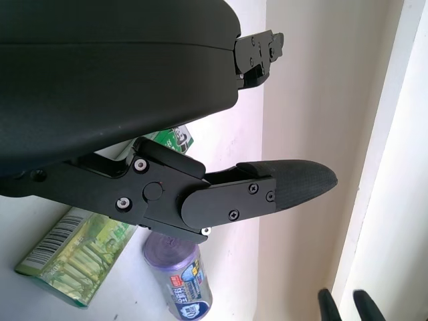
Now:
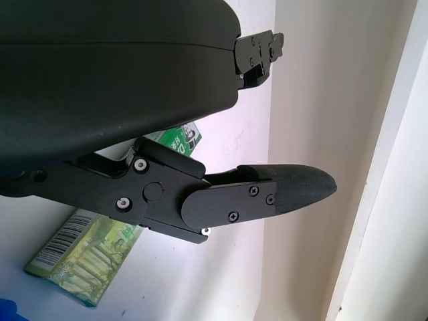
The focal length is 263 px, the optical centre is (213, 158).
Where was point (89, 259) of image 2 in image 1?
[80, 258]
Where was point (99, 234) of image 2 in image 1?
[90, 233]
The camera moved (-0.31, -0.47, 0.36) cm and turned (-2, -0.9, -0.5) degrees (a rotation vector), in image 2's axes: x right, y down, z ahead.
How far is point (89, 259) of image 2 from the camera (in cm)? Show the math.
In image 1: (80, 258)
Lens distortion: small
Without the rotation = (80, 258) rotated by (2, 0.9, 0.5) degrees = (86, 246)
Shift in y = 246 - 259 = -13 px
Pixels from centre = 246 - 158 = 88 px
Depth = (focal length × move down - pixels from centre × move ahead) / shift = (263 × (-0.47) - 88 × 0.36) / (-13) = (-123.61 - 31.68) / (-13) = -155.29 / (-13) = 11.9 cm
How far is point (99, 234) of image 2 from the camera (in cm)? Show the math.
In image 1: (90, 233)
Lens distortion: small
Without the rotation = (90, 233) rotated by (2, 0.9, 0.5) degrees = (95, 222)
Shift in y = 222 - 234 = -12 px
Pixels from centre = 222 - 158 = 64 px
Depth = (focal length × move down - pixels from centre × move ahead) / shift = (263 × (-0.47) - 64 × 0.36) / (-12) = (-123.61 - 23.04) / (-12) = -146.65 / (-12) = 12.2 cm
